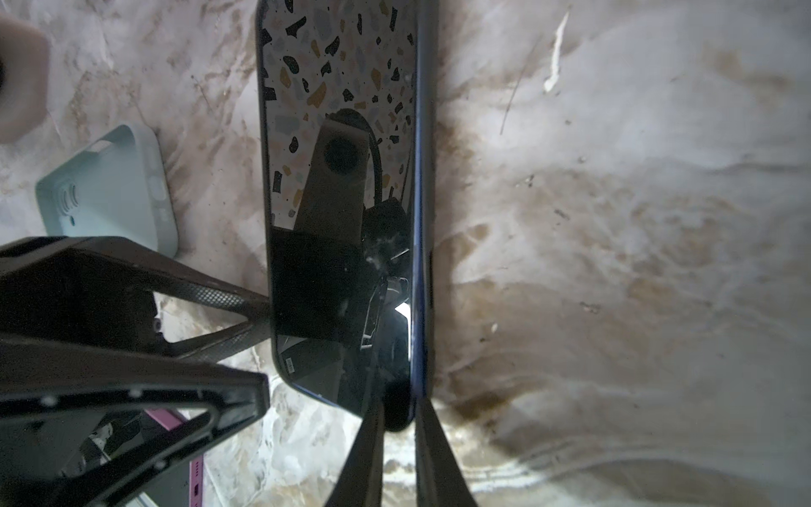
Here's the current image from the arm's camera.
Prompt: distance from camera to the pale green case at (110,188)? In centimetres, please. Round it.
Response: 19 centimetres

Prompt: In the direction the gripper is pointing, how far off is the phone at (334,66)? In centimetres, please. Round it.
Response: 4 centimetres

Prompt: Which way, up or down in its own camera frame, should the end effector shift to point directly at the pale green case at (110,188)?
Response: up

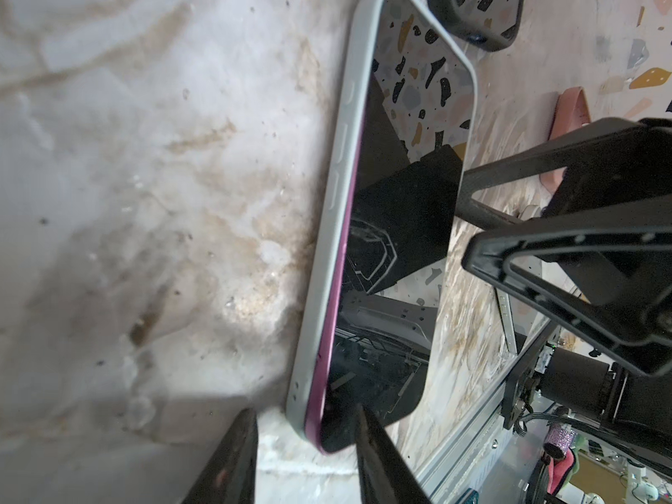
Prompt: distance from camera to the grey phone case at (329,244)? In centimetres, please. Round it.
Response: 10 centimetres

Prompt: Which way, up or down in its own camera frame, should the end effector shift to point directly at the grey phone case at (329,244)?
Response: up

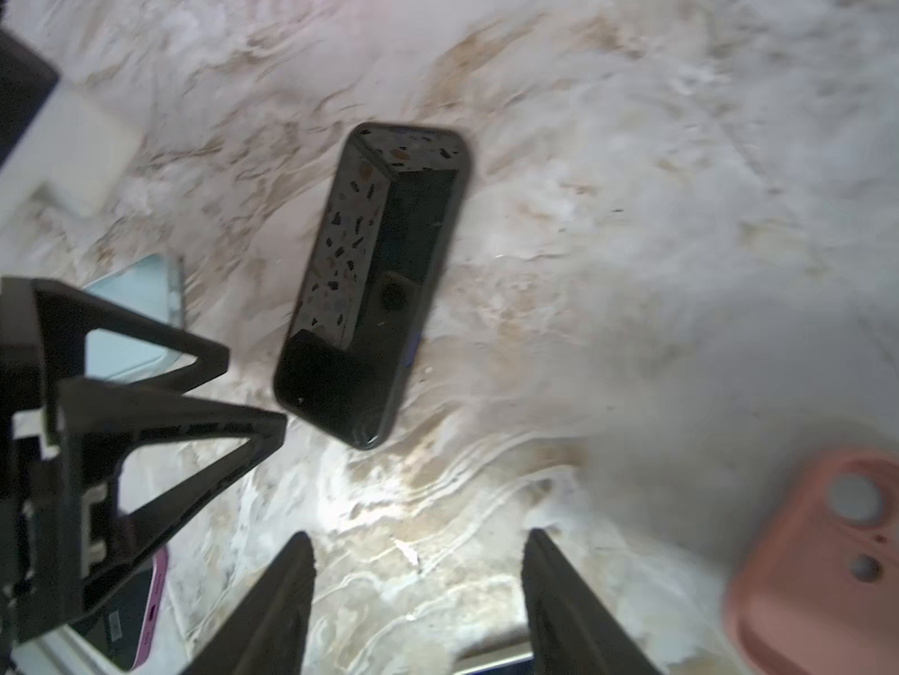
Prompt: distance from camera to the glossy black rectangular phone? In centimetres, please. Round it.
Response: 19 centimetres

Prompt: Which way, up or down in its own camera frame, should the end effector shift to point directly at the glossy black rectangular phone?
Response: up

